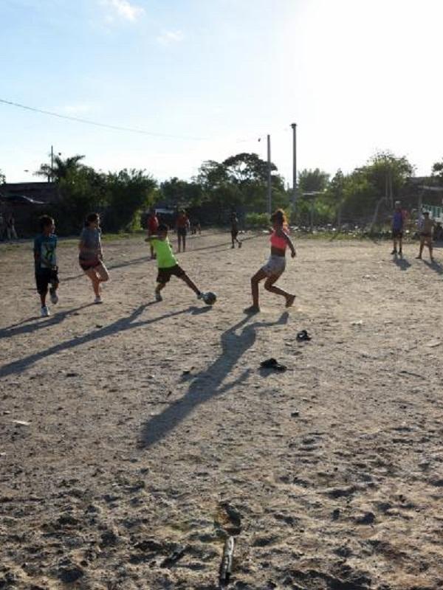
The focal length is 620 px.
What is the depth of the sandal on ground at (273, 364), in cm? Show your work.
Endpoints: (260, 363), (287, 367)
Actual size ≈ 30.0 cm
Size in pixels = √((287 - 260)² + (367 - 363)²) = 27 px
Depth = focal length × actual size / size in pixels = 620 × 30.0 / 27 = 688.9 cm
